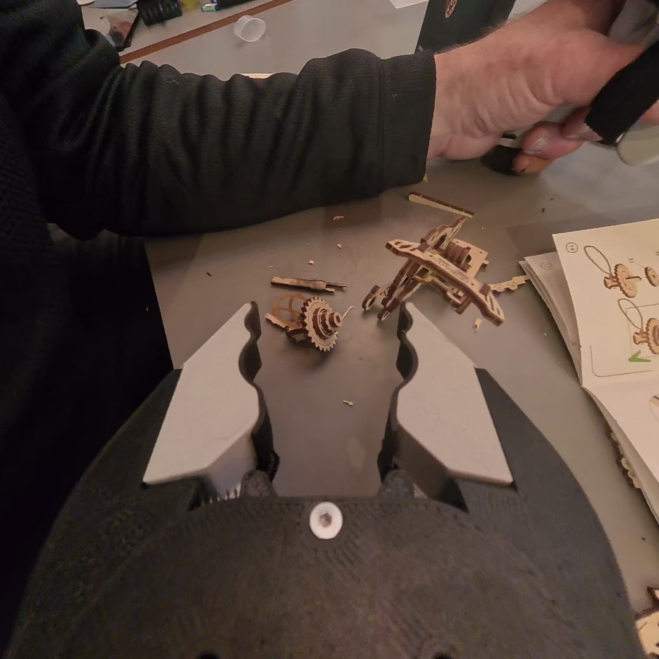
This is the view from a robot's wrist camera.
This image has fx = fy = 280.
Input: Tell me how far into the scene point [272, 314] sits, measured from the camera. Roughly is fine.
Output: Maybe 20 cm.
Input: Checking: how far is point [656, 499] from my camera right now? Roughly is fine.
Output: 12 cm or so.
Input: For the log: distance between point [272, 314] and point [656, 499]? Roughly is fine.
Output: About 22 cm apart.
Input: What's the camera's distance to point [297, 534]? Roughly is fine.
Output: Roughly 5 cm from the viewpoint.
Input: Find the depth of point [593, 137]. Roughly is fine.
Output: Around 18 cm.
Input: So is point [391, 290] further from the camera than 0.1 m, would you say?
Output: yes
